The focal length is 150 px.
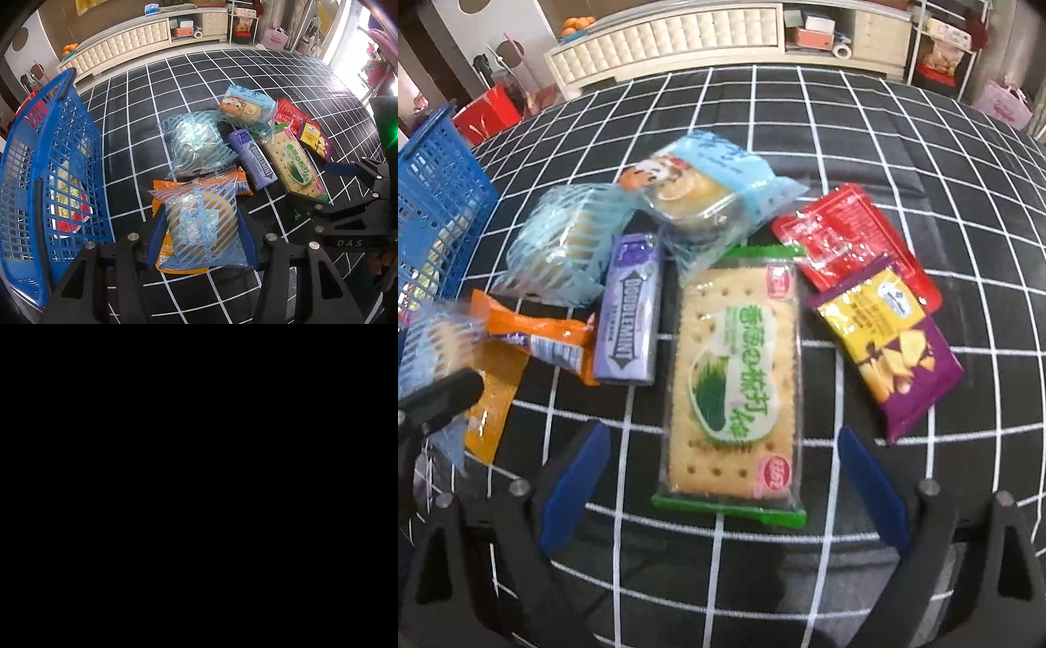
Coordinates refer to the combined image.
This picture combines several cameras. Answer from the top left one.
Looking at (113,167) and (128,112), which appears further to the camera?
(128,112)

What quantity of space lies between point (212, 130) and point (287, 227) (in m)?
0.145

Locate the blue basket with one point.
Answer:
(49,174)

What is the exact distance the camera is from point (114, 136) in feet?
0.679

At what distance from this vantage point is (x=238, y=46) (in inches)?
44.31

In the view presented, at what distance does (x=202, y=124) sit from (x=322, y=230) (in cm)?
15.5

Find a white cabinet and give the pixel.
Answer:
(139, 40)

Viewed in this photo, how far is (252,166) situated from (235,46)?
5.043ft

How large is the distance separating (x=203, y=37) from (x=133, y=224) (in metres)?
1.602

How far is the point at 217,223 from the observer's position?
0.317 feet

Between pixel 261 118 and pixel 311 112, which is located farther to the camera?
pixel 311 112

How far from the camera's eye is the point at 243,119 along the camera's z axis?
17.9cm

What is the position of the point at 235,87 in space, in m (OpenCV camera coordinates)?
(0.050, -0.116, 0.198)

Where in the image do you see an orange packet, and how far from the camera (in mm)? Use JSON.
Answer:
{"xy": [159, 184], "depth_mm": 148}

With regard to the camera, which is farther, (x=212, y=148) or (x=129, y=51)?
(x=129, y=51)

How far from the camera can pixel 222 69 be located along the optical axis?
0.890 ft

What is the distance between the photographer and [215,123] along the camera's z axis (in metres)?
0.200

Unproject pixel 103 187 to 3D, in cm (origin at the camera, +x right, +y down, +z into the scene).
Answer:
(-13.3, 2.7, 17.5)

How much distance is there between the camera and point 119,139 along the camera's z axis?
0.204m

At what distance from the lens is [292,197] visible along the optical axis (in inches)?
4.98

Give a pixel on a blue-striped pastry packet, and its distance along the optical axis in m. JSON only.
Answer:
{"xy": [201, 221], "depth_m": 0.095}
